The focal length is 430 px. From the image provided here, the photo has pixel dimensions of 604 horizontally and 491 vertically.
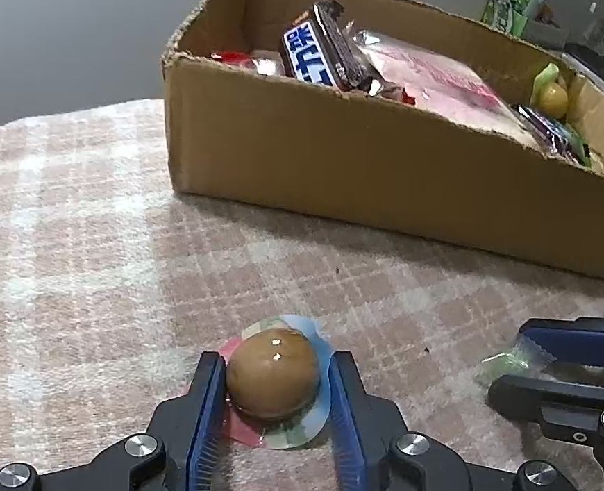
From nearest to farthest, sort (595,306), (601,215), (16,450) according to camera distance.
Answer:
(16,450) → (601,215) → (595,306)

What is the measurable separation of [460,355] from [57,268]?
0.158m

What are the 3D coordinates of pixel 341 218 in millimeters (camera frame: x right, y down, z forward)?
(17, -12, 184)

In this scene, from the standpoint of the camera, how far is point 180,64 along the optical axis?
134 mm

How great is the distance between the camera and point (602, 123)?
0.768ft

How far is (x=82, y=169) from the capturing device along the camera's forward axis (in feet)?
0.595

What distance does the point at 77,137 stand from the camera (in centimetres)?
19.6

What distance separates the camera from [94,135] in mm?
199

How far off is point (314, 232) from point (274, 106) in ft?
0.197

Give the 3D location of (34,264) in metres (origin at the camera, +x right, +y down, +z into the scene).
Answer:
(-0.103, 0.007, 0.142)

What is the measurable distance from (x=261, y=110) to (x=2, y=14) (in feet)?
1.834

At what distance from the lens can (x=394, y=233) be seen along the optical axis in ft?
0.620

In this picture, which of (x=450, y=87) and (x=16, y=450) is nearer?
(x=16, y=450)

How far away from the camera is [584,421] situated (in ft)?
0.343

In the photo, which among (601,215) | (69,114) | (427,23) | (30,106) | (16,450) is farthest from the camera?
(30,106)

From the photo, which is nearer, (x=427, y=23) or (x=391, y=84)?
(x=391, y=84)

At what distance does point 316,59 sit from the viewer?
16.0 cm

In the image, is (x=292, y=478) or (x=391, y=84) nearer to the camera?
(x=292, y=478)

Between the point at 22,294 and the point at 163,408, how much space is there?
83 millimetres

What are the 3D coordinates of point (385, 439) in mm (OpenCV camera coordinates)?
(18, 42, 84)

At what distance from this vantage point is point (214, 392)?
0.101 meters

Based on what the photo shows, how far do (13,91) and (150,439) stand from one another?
652mm

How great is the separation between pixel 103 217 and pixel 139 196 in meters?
0.019
